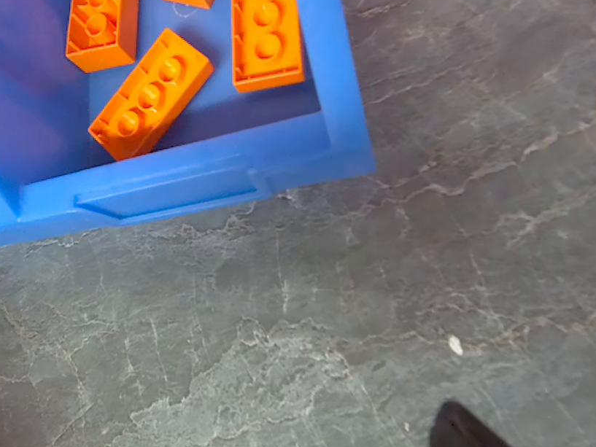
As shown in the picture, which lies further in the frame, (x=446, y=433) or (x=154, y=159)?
(x=154, y=159)

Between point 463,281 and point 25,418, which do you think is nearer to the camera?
point 463,281

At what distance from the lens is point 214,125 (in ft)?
0.758

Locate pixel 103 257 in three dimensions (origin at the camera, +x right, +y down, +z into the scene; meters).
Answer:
(-0.098, 0.016, 0.236)

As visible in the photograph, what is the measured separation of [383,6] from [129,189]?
0.141 meters

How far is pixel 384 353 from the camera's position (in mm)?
207

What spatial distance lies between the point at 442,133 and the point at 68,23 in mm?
189

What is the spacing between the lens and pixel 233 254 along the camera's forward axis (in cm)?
22.4

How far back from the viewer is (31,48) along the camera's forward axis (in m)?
0.207

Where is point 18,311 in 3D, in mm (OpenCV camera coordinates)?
(-146, 44, 239)

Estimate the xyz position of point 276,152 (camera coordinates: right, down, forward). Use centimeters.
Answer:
(-0.8, -2.3, 16.6)

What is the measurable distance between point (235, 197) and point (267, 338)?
0.191 ft

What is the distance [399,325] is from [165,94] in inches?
5.48

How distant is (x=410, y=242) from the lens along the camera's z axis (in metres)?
0.212

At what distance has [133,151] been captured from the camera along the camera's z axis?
0.731ft

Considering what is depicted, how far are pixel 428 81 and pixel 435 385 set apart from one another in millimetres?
112

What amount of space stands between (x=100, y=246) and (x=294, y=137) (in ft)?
0.418

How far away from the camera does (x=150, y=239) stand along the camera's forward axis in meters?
0.232

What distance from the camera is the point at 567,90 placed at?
21.1cm

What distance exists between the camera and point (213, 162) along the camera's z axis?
17.0 cm

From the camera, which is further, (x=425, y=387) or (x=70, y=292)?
(x=70, y=292)

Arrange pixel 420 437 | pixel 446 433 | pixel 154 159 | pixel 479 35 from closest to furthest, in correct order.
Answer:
pixel 446 433 → pixel 154 159 → pixel 420 437 → pixel 479 35

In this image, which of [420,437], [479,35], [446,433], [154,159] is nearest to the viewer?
[446,433]
